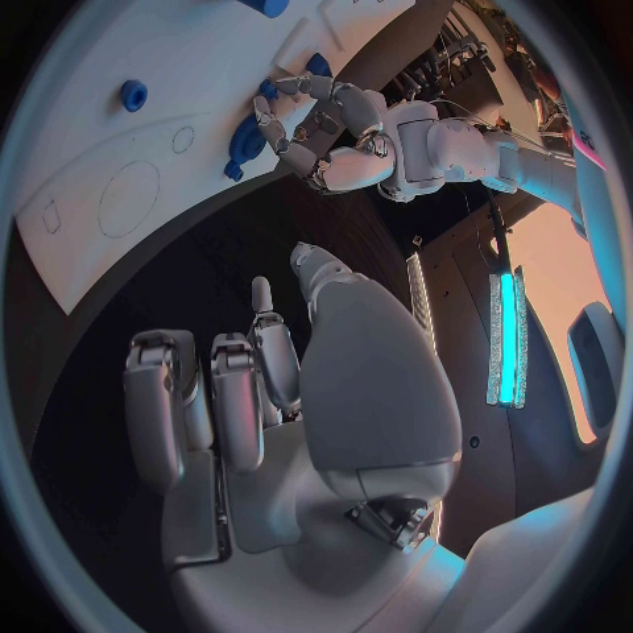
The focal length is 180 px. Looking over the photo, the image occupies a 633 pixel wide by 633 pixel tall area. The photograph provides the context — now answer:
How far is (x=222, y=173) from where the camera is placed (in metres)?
0.199

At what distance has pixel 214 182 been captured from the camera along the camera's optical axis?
19.9 cm

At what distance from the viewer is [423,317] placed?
209.2 cm

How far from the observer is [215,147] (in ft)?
0.490

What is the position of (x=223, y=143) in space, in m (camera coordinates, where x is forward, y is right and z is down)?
(0.155, -0.104, -0.163)

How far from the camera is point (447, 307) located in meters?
1.860

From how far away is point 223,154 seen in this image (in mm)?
171

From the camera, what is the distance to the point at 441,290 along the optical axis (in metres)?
2.036

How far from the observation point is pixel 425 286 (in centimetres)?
228.3

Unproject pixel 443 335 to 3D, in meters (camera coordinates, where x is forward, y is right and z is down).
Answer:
(1.765, 1.564, 0.184)

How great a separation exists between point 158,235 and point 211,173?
10.1 centimetres

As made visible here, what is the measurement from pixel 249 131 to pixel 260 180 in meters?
0.225

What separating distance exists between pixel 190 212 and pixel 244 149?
0.400 ft

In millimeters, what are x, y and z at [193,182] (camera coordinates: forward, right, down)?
(160, -142, -128)

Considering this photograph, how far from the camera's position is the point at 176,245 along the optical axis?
0.220m

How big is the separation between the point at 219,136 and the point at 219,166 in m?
0.046
